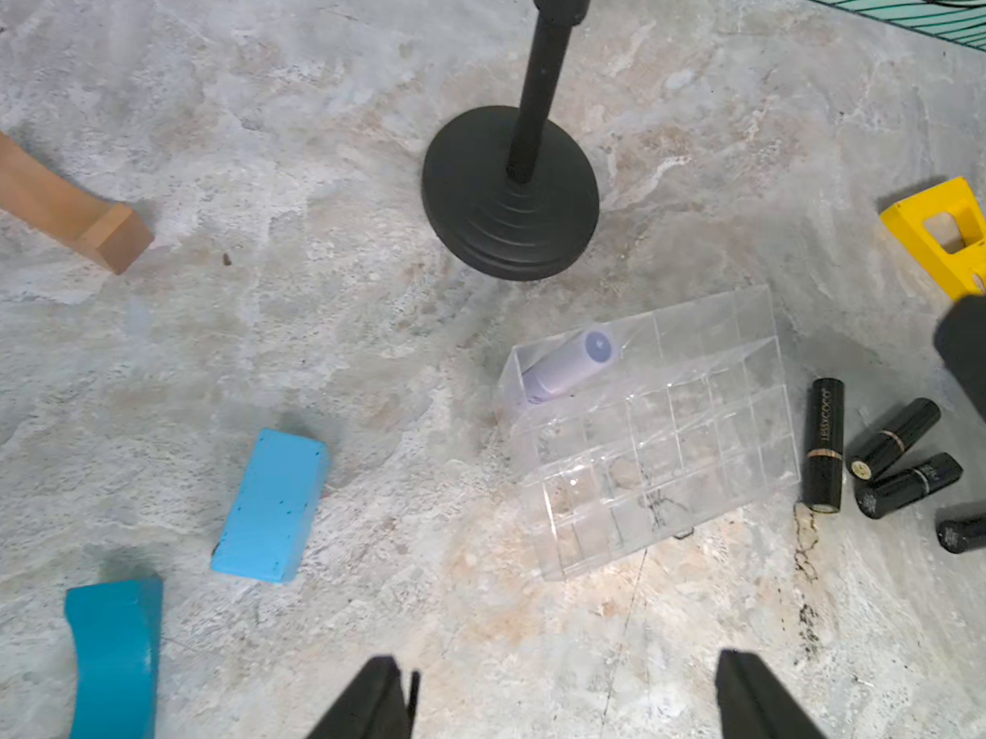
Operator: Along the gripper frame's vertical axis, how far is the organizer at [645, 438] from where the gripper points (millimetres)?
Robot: The gripper's vertical error to the organizer at [645, 438], expressed in its own frame, is 89 mm down.
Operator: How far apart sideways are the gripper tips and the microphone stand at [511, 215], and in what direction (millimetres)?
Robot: 31 mm to the left, approximately.
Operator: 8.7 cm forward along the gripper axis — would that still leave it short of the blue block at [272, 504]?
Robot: yes
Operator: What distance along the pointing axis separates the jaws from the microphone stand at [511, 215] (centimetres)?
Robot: 26.5 cm along the approach axis.
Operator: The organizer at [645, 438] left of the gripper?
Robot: no
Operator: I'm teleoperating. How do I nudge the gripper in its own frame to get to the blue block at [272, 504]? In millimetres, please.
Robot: The TCP reaches the blue block at [272, 504] after a tool-frame translation of 124 mm to the left, 64 mm down and 121 mm forward.
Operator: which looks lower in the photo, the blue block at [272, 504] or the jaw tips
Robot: In the photo, the jaw tips appear lower than the blue block at [272, 504].
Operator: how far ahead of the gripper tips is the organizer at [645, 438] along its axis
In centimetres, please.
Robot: Roughly 20.7 cm ahead of the tips.
